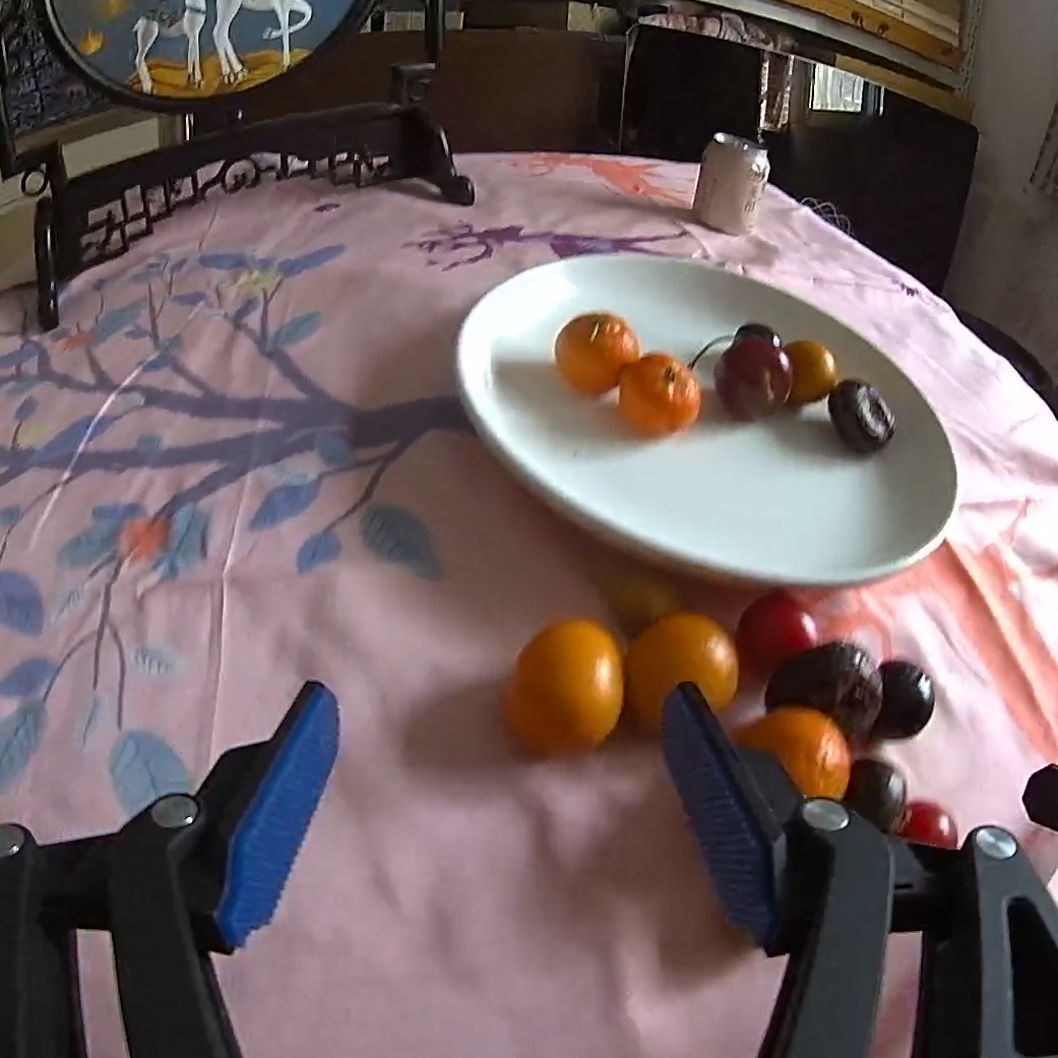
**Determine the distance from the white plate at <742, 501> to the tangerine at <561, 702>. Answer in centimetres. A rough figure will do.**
14 cm

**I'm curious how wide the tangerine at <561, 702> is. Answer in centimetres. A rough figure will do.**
3 cm

